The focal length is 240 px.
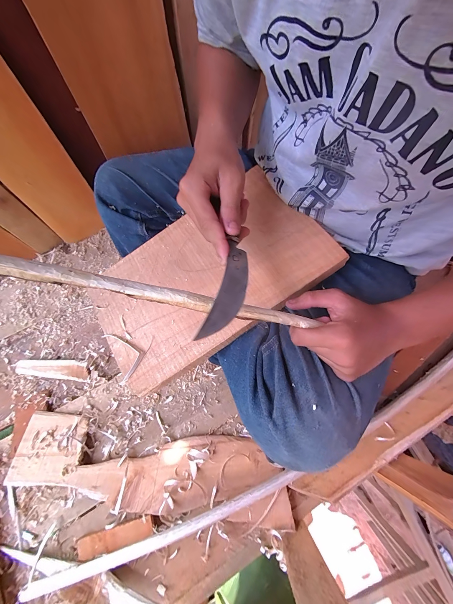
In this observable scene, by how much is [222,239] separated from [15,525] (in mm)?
560

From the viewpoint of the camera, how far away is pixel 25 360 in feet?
1.535

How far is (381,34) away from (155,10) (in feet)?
1.106

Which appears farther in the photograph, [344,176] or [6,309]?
[6,309]

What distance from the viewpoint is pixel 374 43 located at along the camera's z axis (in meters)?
0.161

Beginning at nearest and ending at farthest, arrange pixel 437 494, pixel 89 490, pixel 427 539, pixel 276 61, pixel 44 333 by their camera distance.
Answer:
pixel 276 61 < pixel 437 494 < pixel 89 490 < pixel 44 333 < pixel 427 539

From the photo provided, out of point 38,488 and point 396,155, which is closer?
point 396,155

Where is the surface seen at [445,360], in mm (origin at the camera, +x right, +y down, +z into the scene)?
(389, 104, 423)

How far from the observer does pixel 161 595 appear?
36.1 cm

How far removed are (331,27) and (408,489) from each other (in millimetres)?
532

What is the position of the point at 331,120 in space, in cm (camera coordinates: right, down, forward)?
(9.5, -16.4, 21.5)

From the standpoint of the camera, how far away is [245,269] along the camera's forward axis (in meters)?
0.224

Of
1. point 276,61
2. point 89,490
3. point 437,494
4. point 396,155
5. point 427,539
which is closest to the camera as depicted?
point 396,155

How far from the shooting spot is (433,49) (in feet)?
0.468

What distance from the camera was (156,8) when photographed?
0.320 meters

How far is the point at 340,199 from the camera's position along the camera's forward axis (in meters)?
0.276

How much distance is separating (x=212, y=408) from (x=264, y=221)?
0.346 meters

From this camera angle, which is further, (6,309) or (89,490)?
(6,309)

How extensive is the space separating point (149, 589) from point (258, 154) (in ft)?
2.222

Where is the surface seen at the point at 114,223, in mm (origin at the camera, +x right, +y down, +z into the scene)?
(-180, -126, 382)

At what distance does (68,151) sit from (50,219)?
0.474ft

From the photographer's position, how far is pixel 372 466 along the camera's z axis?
15.25 inches

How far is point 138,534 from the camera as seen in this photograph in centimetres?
37.3
